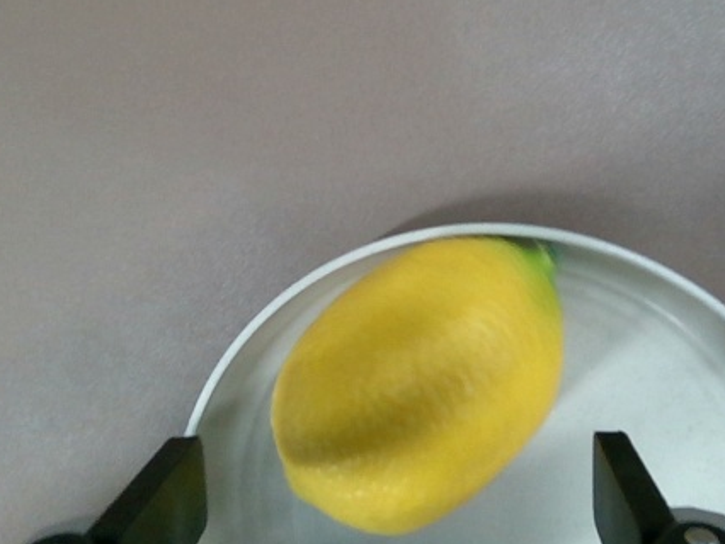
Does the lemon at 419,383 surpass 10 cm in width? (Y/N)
N.
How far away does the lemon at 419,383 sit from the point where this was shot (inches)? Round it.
6 in.
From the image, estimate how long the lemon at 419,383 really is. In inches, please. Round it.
3 in.
